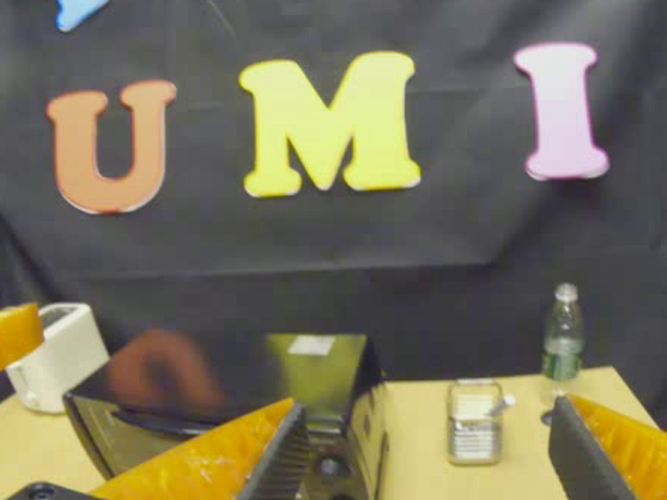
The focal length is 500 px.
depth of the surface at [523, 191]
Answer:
~35.3 inches.
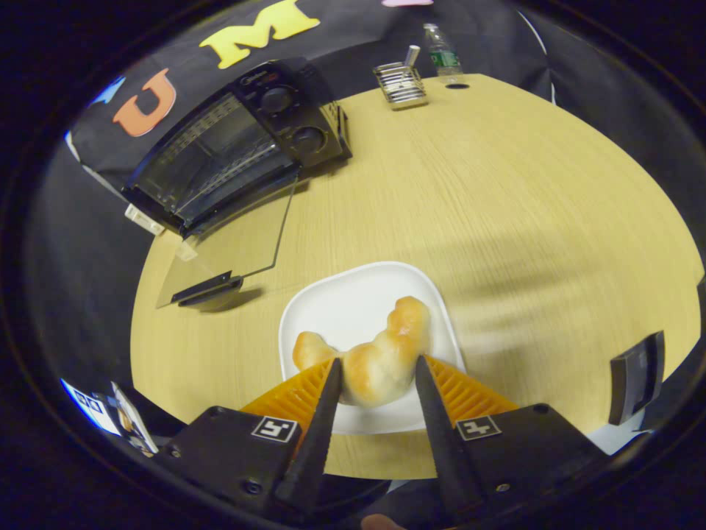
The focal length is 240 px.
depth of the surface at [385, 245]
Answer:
~7.9 inches.
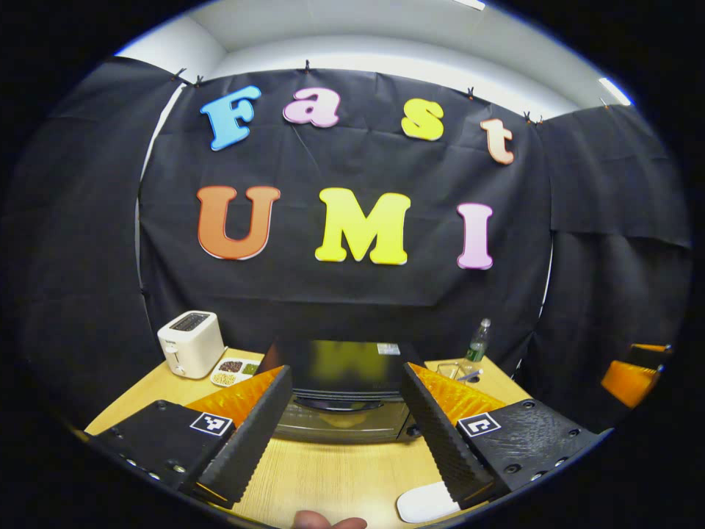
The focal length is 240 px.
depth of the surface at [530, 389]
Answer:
~27.4 inches.
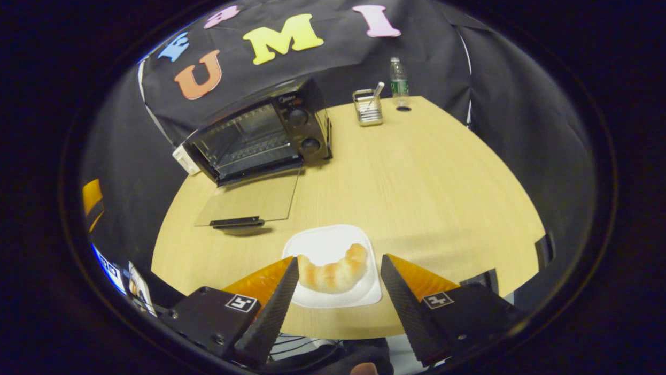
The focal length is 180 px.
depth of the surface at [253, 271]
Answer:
~9.4 inches.
